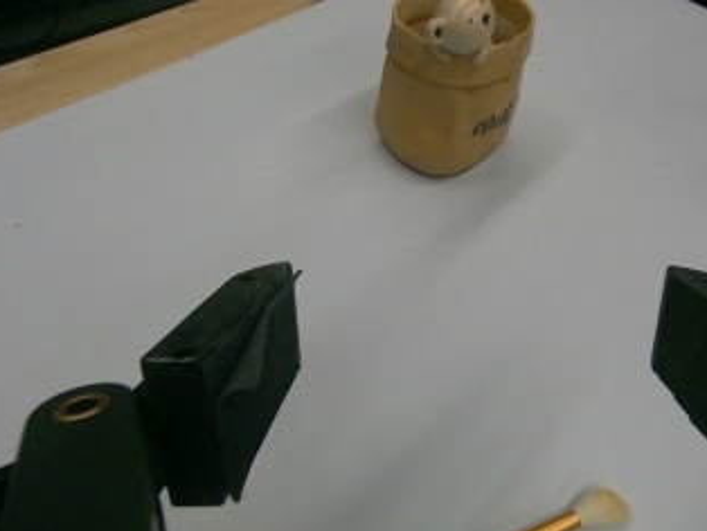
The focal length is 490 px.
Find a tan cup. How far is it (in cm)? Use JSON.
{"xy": [446, 106], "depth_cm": 24.9}
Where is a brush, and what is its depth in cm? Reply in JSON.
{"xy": [602, 511], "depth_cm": 19.0}
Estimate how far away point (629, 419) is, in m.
0.214
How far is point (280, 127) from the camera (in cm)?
30.3
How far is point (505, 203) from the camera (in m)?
0.283
